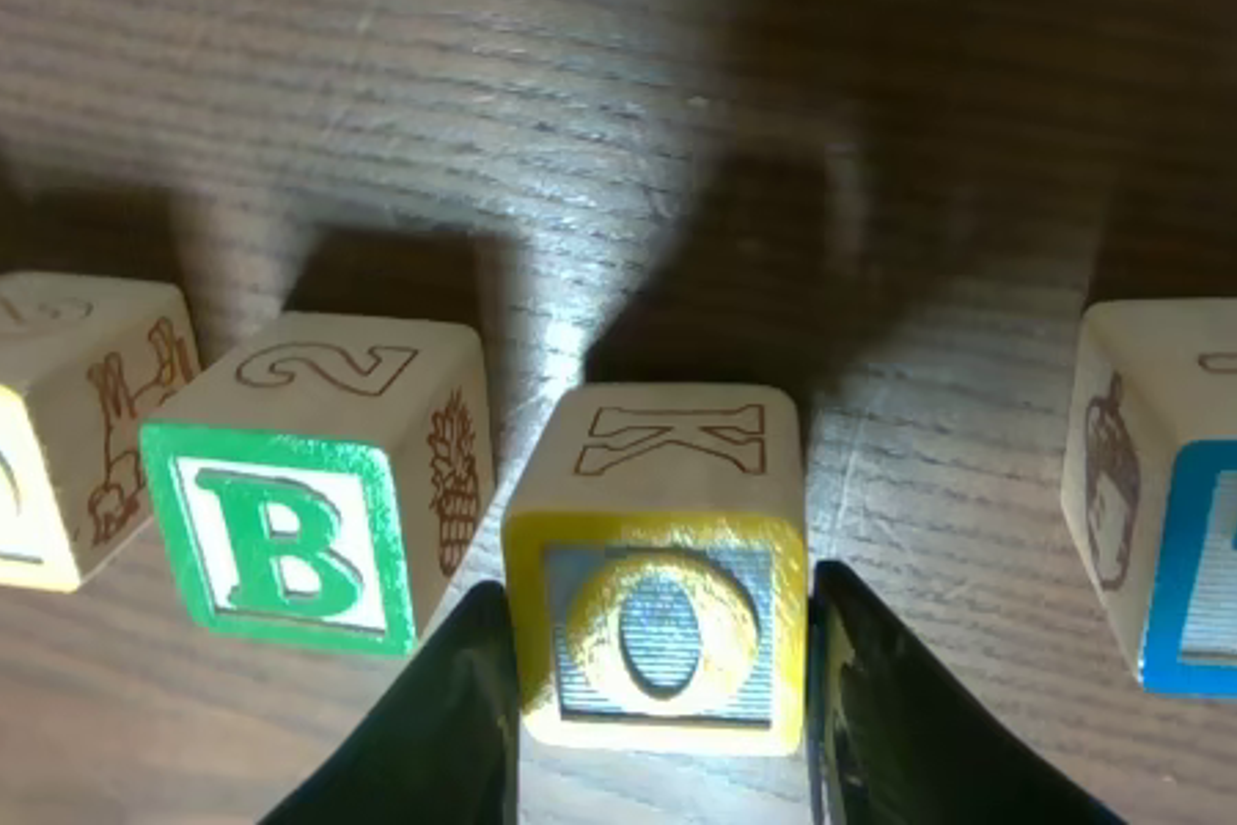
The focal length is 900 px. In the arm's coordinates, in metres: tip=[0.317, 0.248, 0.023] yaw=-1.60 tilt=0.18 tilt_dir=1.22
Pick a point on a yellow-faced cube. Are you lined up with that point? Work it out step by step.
Yellow-faced cube: pixel (658, 510)
Spot straight below the gripper: (638, 654)
Error right in the picture ≈ 0.001 m
Error up in the picture ≈ 0.018 m
Picture right, in the arm's axes = (cos(yaw), sin(yaw)) = (cos(-1.60), sin(-1.60)) = (-0.029, -1.000)
Picture up, in the arm's axes = (-sin(yaw), cos(yaw)) = (1.000, -0.029)
Move = error right * picture right + error up * picture up = 0.001 * (-0.029, -1.000) + 0.018 * (1.000, -0.029) = (0.018, -0.002) m
New position = tip + move = (0.317, 0.248) + (0.018, -0.002) = (0.335, 0.246) m
Length of the move = sqrt(0.018^2 + (-0.002)^2) = 0.018 m
Lined up (within 0.02 m)? 0.018 < 0.02, so yes
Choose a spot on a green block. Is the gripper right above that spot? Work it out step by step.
Green block: pixel (273, 499)
Spot straight below the gripper: (638, 654)
Error right in the picture ≈ -0.041 m
Error up in the picture ≈ 0.013 m
Picture right, in the arm's axes = (cos(yaw), sin(yaw)) = (cos(-1.60), sin(-1.60)) = (-0.029, -1.000)
Picture up, in the arm's axes = (-sin(yaw), cos(yaw)) = (1.000, -0.029)
Move = error right * picture right + error up * picture up = -0.041 * (-0.029, -1.000) + 0.013 * (1.000, -0.029) = (0.014, 0.041) m
New position = tip + move = (0.317, 0.248) + (0.014, 0.041) = (0.331, 0.289) m
Length of the move = sqrt(0.014^2 + 0.041^2) = 0.043 m
Lined up (within 0.02 m)? 0.043 >= 0.02, so no
